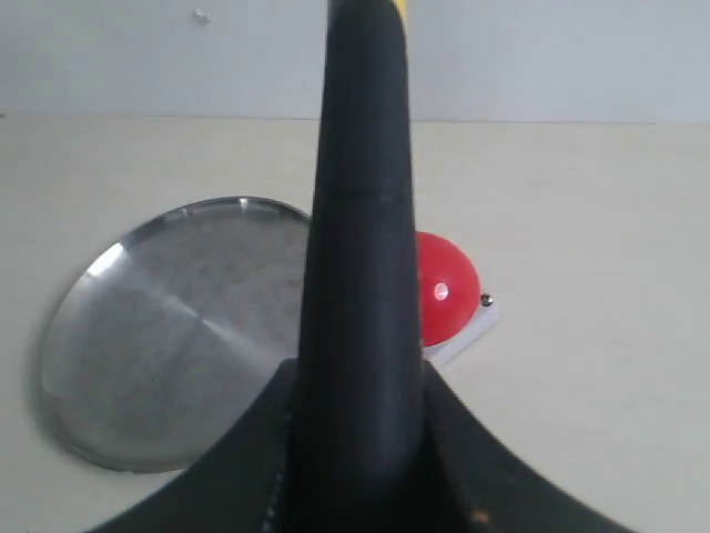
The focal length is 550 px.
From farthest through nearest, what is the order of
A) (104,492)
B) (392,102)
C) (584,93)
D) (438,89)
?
(438,89), (584,93), (104,492), (392,102)

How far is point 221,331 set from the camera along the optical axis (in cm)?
45.3

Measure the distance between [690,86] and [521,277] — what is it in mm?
222

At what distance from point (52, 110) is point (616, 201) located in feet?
2.302

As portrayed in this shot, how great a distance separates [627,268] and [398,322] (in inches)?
15.03

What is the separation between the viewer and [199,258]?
512mm

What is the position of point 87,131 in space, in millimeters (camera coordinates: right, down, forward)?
(-339, -146, 704)

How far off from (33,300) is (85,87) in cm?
30.0

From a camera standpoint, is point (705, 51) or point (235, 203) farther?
point (235, 203)

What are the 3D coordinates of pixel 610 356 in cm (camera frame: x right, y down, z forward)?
(17.3, 7.5, 37.0)

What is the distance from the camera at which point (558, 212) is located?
0.463 m

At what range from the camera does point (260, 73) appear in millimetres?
589

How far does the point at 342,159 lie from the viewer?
3.90 inches

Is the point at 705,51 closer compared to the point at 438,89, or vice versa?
the point at 705,51

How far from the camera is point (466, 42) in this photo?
0.491 m

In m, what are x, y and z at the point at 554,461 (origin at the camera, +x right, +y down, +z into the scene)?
(0.122, 0.131, 0.335)

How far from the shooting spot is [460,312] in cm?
36.3

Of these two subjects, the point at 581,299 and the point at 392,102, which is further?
the point at 581,299

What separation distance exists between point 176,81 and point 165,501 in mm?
638

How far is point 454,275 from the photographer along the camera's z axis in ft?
1.196

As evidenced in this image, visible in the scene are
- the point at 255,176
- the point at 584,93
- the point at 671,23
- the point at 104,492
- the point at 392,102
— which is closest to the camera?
the point at 392,102

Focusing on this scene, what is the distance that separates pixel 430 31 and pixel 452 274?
0.247 meters

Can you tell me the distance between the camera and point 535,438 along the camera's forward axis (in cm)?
34.6
